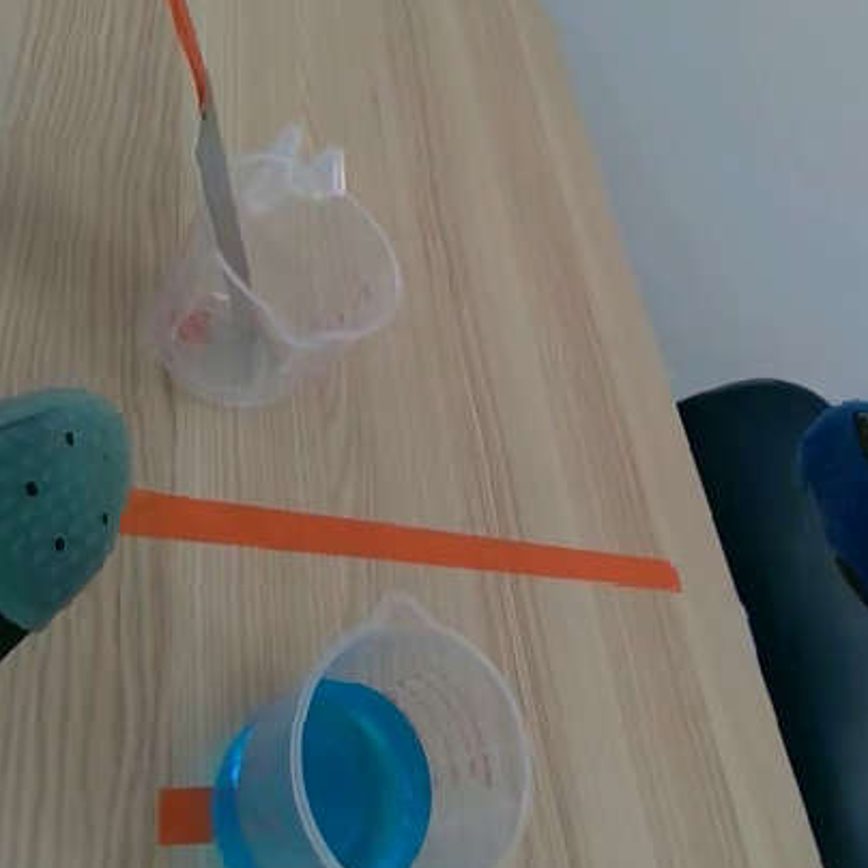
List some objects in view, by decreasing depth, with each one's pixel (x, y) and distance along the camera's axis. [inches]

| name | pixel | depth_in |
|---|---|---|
| clear plastic measuring cup | [325, 276] | 16.2 |
| orange tape strip | [151, 514] | 13.5 |
| orange tape strip | [183, 813] | 11.7 |

